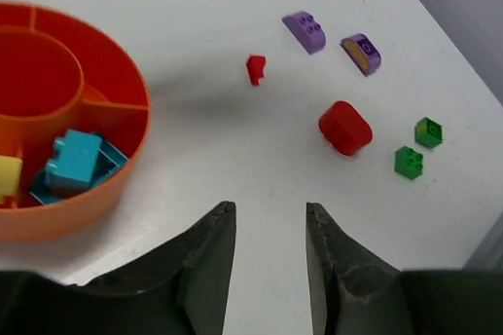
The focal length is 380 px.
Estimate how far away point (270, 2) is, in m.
0.529
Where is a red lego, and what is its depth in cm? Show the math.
Position in the image: (343, 128)
Edge pixels: (326, 111), (362, 146)
Size in pixels = sqrt((362 - 326)^2 + (146 - 111)^2) = 50 px
Physical size: about 5.9 cm
Depth = focal length * physical size / size in pixels = 380 * 5.9 / 50 = 44.8 cm
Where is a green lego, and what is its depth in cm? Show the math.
Position in the image: (409, 162)
Edge pixels: (395, 155), (422, 170)
Size in pixels = sqrt((422 - 395)^2 + (170 - 155)^2) = 31 px
Physical size: about 3.8 cm
Depth = focal length * physical size / size in pixels = 380 * 3.8 / 31 = 46.6 cm
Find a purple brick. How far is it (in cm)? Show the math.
Position in the image: (303, 25)
Edge pixels: (294, 14), (321, 48)
Size in pixels = sqrt((321 - 294)^2 + (48 - 14)^2) = 43 px
Physical size: about 5.8 cm
Depth = focal length * physical size / size in pixels = 380 * 5.8 / 43 = 51.3 cm
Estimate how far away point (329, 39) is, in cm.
55.5
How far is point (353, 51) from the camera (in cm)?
55.0
